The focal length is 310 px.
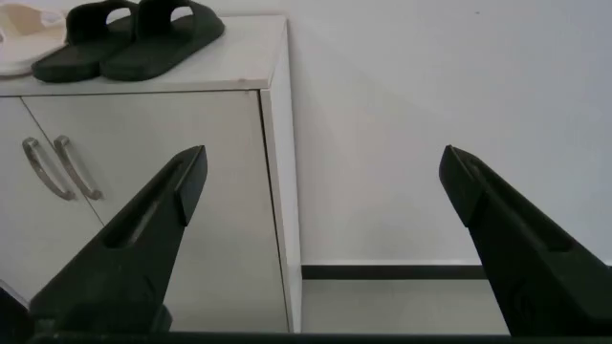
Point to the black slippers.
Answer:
(129, 35)

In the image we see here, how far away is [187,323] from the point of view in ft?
2.206

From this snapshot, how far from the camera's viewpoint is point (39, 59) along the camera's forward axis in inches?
14.62

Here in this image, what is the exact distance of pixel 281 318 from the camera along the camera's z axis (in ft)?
2.087

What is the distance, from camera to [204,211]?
43.7 cm

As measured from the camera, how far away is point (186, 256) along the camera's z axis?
0.514 m

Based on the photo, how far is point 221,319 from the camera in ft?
2.128

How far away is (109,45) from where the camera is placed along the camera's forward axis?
1.254 ft
